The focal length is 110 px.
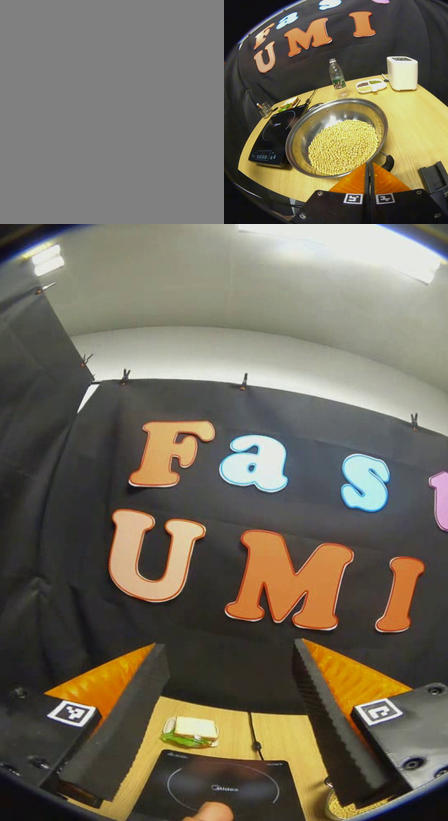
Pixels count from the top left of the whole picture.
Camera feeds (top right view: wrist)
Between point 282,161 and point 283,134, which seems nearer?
point 282,161

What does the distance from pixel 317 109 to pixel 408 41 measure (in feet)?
2.720

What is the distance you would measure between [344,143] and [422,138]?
204 millimetres

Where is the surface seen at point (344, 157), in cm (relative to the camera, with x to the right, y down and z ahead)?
(1.5, 11.5, 22.5)

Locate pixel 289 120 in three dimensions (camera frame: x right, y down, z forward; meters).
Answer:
(-0.197, 0.037, 0.425)

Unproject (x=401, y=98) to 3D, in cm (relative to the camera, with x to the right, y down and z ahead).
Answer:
(25.7, -6.6, 37.5)

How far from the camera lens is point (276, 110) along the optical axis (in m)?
0.771

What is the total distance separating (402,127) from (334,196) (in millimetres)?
278

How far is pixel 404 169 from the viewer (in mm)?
162

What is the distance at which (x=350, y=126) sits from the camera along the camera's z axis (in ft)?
0.999

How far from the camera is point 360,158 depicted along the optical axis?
0.203 meters

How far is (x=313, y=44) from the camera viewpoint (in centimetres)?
64.5

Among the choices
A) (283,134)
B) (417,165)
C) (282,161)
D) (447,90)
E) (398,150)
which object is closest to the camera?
(417,165)

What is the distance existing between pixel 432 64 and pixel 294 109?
1.009 meters

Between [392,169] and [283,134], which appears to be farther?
[283,134]

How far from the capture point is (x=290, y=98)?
35.55 inches

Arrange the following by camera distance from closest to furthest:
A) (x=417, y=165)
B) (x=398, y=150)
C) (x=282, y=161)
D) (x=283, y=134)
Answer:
(x=417, y=165)
(x=398, y=150)
(x=282, y=161)
(x=283, y=134)

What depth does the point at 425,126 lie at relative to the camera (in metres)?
0.226

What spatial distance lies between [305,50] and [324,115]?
0.660 meters

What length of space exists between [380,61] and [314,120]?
2.303ft

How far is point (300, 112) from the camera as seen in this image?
0.447m

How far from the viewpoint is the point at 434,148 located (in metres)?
0.161

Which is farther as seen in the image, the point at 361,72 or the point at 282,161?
the point at 361,72
